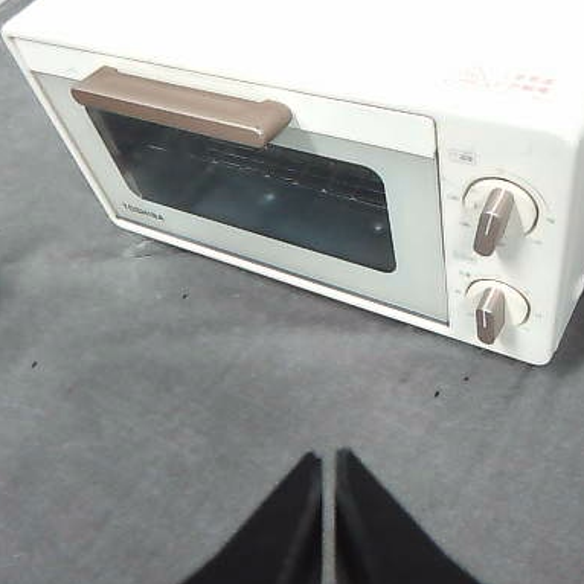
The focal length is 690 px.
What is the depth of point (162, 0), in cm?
41.0
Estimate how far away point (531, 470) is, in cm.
40.8
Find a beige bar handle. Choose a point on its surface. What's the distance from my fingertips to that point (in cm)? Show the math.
Where the fingertips would meet: at (330, 473), depth ≈ 12.3 cm
Beige bar handle: at (243, 121), depth ≈ 35.1 cm
Forward = object depth - fingertip depth = 35.1 - 12.3 = 22.8 cm
Right of the fingertips ≈ -4.3 cm
Down from the fingertips ≈ -12.5 cm
Straight-line distance = sqrt(forward^2 + right^2 + down^2) = sqrt(22.8^2 + (-4.3)^2 + (-12.5)^2) = 26.4 cm
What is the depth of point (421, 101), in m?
0.314
